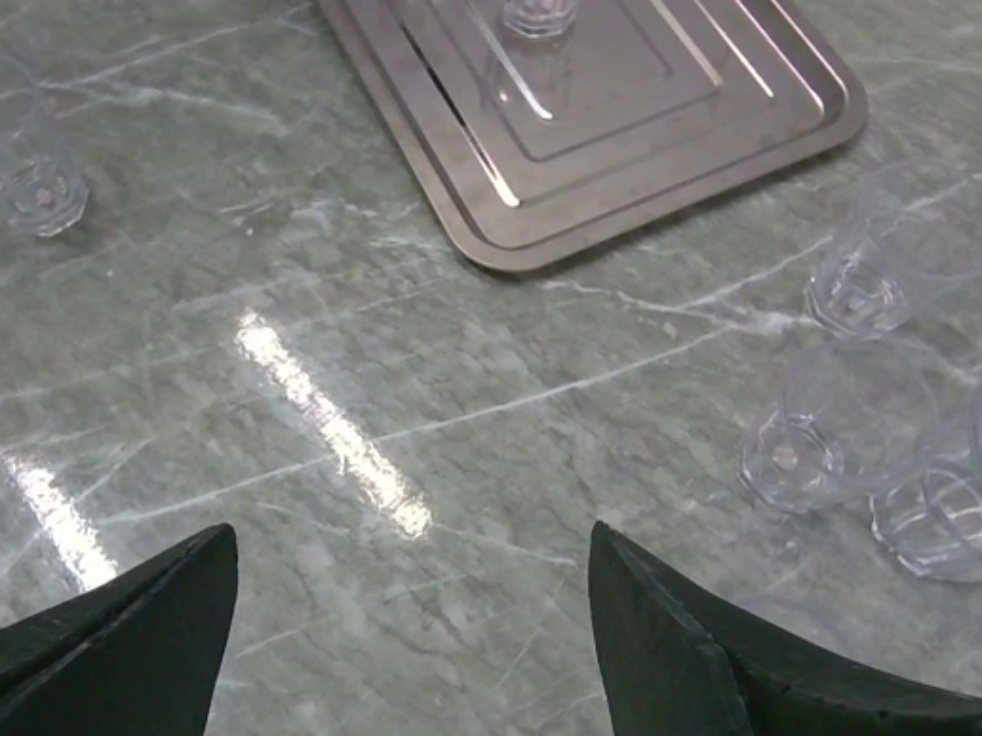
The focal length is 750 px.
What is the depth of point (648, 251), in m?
0.40
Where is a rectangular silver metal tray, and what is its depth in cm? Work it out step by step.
Position in the image: (545, 147)
Opposite edges: (394, 135), (851, 135)
Size in pixels = 851 − 394 = 457 px
True size ≈ 25.6 cm
Distance = focal length × true size / size in pixels = 750 × 25.6 / 457 = 42.0 cm
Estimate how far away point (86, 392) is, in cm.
38.0
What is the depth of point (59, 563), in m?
0.35
